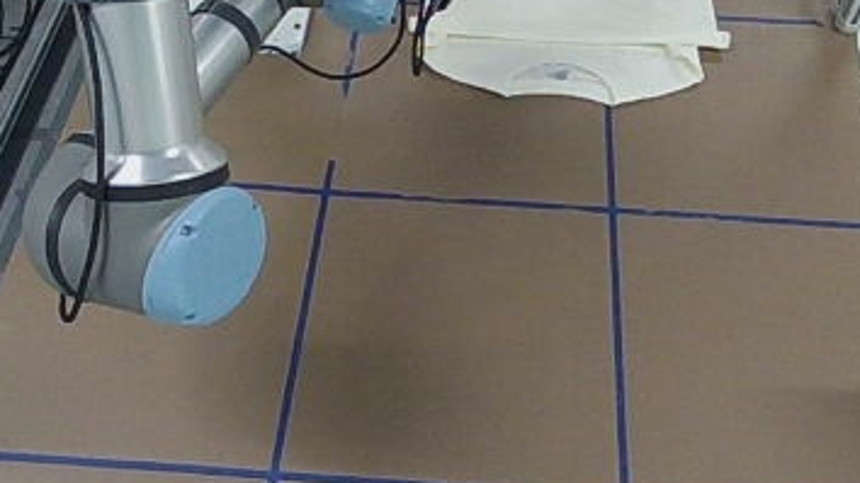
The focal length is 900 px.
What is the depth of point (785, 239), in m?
1.213
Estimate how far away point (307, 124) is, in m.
1.326
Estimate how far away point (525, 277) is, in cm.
117.5
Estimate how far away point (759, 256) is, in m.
1.193
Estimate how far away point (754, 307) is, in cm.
115.1
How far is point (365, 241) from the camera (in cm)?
120.7
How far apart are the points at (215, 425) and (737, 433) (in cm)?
61.4
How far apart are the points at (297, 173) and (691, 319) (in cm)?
57.3
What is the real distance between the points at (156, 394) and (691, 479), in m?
0.636
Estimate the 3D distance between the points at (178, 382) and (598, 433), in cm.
50.8
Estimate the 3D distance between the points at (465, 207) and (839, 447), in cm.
55.2
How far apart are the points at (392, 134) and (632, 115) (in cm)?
35.9
